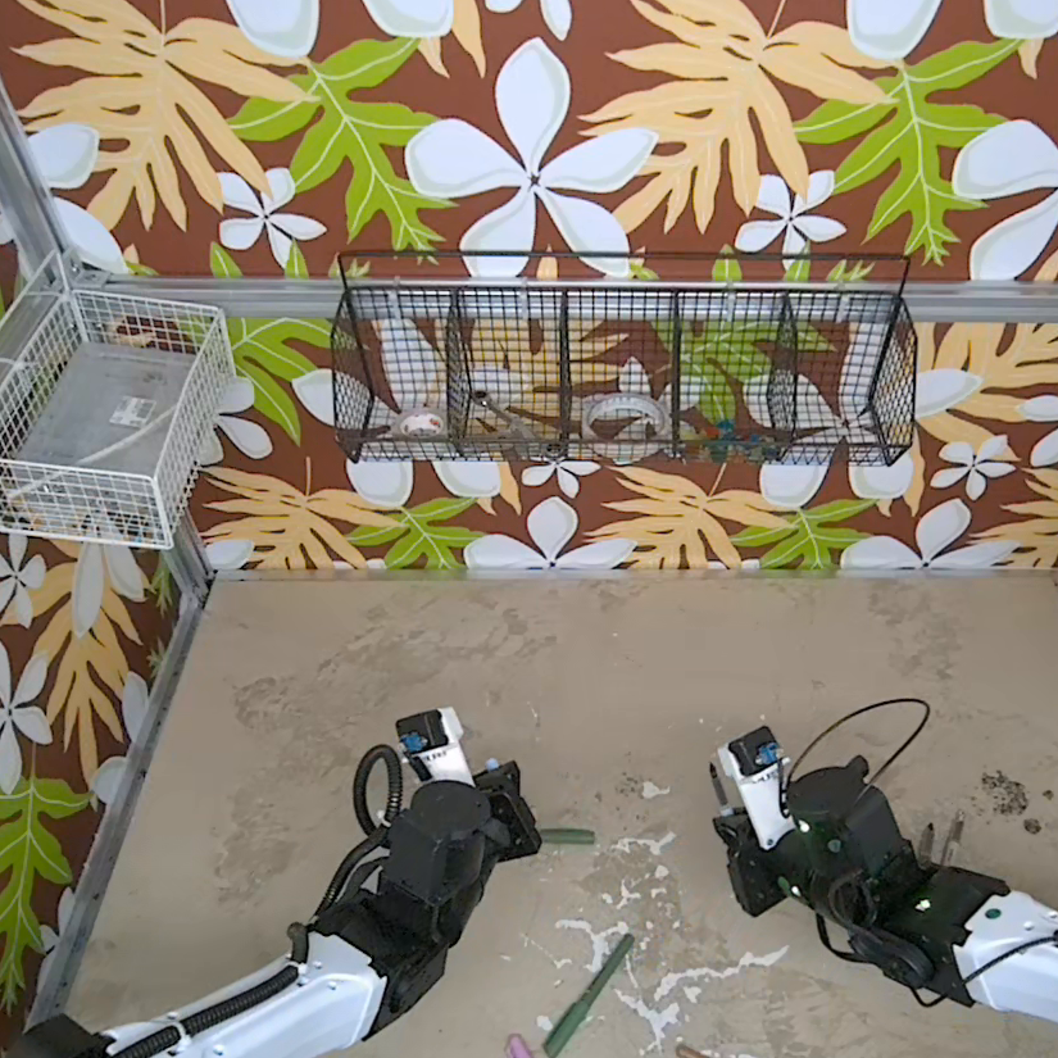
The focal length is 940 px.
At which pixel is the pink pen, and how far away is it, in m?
(518, 1048), 0.847 m
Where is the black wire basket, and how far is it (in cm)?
(571, 355), 98.5 cm
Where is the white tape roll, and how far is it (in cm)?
(634, 421), 109.4 cm
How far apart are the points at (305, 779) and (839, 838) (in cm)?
62.9
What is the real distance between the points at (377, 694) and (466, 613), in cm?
15.8
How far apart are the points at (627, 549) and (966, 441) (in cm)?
43.1
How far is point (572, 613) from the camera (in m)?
1.188
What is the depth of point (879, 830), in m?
0.650
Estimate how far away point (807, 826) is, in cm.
66.3
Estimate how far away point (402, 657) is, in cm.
114.8
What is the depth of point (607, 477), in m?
1.147
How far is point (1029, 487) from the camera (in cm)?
116.5
